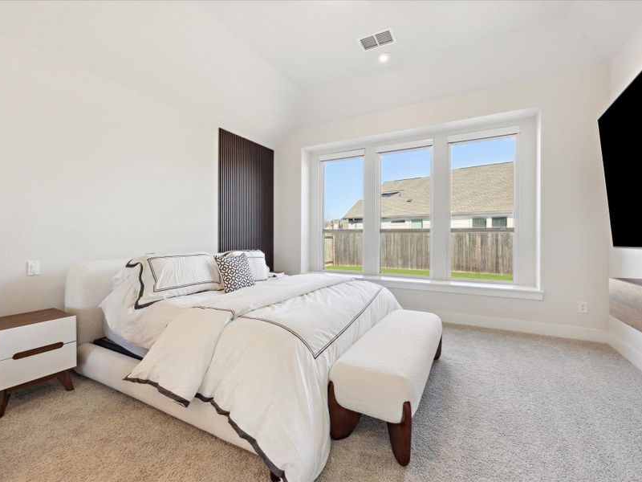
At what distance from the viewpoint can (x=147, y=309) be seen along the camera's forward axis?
207 centimetres

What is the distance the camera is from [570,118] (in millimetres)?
2910

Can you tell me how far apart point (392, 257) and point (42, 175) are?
3.83 m

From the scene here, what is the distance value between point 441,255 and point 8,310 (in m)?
4.23

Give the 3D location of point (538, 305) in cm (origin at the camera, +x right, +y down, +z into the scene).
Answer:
(239, 71, 308)

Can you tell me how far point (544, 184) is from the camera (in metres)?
3.03

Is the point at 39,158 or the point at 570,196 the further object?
the point at 570,196

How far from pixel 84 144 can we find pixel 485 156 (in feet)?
14.0

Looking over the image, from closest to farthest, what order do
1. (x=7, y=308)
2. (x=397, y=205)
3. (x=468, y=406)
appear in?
(x=468, y=406)
(x=7, y=308)
(x=397, y=205)

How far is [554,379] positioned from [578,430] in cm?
64

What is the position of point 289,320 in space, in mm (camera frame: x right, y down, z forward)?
(-170, 432, 1573)

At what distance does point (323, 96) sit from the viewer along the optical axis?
3975 mm

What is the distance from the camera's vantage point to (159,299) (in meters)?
2.18

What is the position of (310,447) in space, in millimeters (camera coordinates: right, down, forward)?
(-43, 866, 1209)

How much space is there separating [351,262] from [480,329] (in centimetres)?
200

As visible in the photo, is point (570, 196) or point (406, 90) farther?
point (406, 90)

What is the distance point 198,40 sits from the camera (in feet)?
9.04

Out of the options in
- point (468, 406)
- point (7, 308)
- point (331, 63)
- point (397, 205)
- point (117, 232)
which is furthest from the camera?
point (397, 205)

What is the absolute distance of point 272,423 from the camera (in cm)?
121

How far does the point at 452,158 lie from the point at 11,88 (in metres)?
4.31

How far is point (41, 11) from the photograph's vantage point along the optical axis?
81.9 inches

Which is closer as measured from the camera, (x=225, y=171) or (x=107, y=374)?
(x=107, y=374)

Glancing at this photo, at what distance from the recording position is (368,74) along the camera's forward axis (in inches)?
140
